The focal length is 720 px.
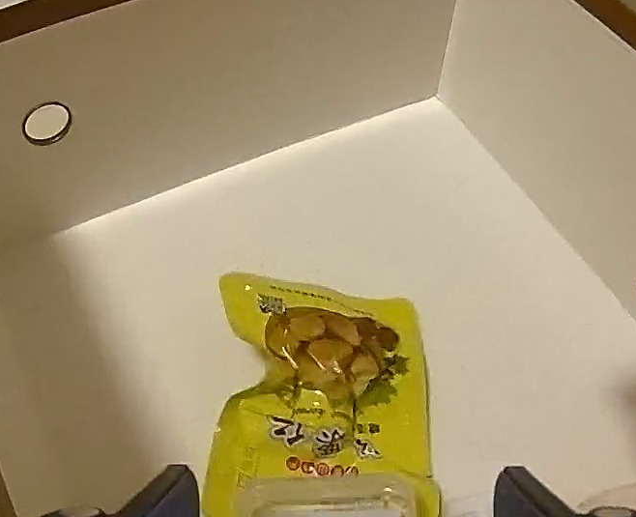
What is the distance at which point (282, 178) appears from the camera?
33.3cm

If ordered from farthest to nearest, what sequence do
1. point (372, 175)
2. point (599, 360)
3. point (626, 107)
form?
point (372, 175) > point (599, 360) > point (626, 107)

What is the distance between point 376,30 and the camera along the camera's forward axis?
1.035ft

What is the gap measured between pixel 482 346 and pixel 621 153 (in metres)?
0.10

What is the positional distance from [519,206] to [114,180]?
0.613ft

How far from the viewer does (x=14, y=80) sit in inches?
9.40

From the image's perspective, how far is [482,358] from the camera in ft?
0.93

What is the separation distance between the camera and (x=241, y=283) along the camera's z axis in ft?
0.91

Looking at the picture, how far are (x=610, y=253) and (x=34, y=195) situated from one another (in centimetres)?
24.8

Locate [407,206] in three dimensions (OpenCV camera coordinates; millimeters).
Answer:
(41, -24, 329)

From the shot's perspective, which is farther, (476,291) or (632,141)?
(476,291)

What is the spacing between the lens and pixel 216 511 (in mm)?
234

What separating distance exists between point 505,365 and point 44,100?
0.682ft

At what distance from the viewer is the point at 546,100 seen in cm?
30.1

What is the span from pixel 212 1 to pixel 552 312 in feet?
0.62

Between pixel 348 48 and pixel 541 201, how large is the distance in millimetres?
115

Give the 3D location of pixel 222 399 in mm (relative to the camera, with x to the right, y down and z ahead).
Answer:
(-36, 53, 266)

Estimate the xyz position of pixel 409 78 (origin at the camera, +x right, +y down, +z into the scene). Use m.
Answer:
(0.045, -0.091, 0.353)

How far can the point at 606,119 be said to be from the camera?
27.3 cm

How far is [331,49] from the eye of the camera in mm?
311

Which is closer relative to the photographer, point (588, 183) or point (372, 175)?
point (588, 183)

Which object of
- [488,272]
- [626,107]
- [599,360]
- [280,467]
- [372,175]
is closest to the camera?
[280,467]
